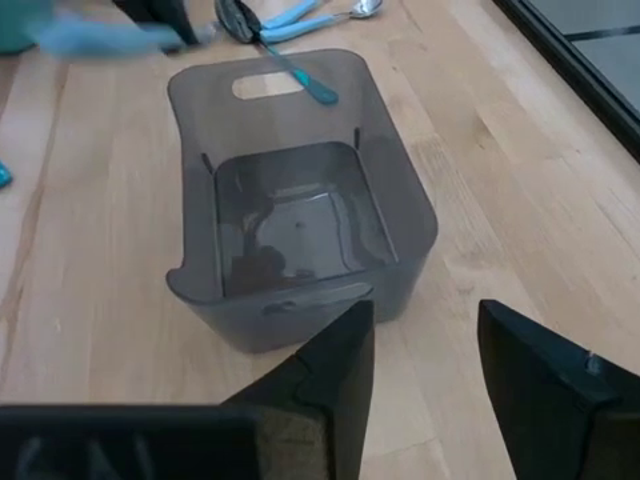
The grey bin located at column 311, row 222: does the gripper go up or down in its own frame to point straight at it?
Down.
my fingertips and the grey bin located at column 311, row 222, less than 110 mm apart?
No.
